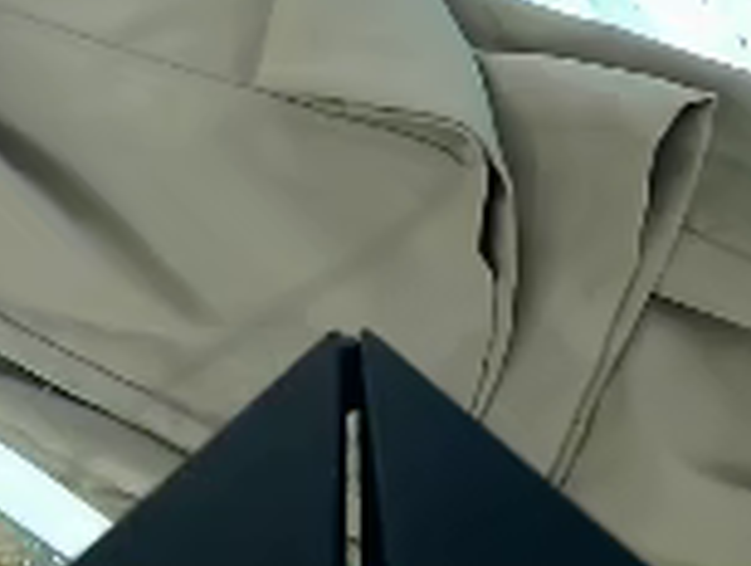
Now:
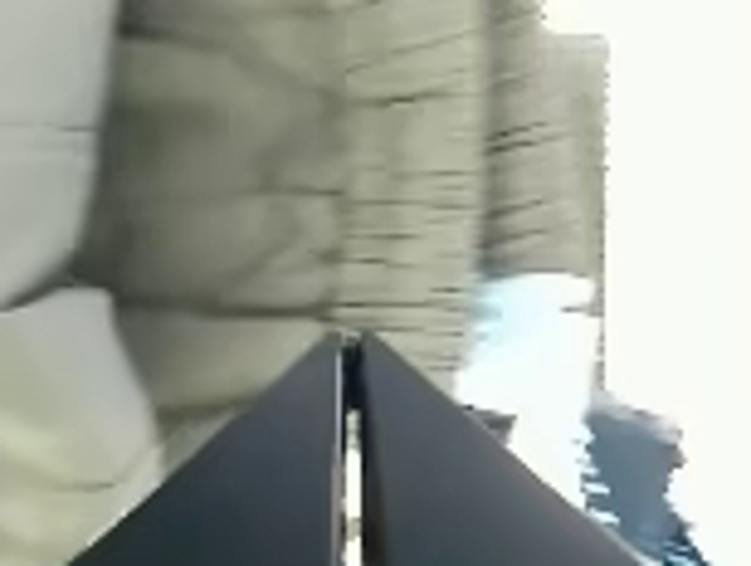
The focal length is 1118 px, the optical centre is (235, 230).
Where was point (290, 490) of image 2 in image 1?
on the gripper
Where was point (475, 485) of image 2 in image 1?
on the gripper
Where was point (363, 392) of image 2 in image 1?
on the gripper
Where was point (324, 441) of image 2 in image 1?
on the gripper
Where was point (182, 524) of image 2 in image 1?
on the gripper
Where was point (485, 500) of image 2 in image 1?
on the gripper
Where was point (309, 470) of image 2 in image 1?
on the gripper
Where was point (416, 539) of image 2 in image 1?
on the gripper
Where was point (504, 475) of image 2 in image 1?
on the gripper
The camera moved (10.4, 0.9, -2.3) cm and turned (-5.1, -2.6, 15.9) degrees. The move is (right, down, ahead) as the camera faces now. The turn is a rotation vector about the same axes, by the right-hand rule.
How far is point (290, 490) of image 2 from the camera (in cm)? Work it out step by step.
In image 1: it moves with the camera, so can't triangulate
Depth by eye ≈ 11.4 cm
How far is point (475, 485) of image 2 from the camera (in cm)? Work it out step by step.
In image 1: it moves with the camera, so can't triangulate
Depth by eye ≈ 11.4 cm
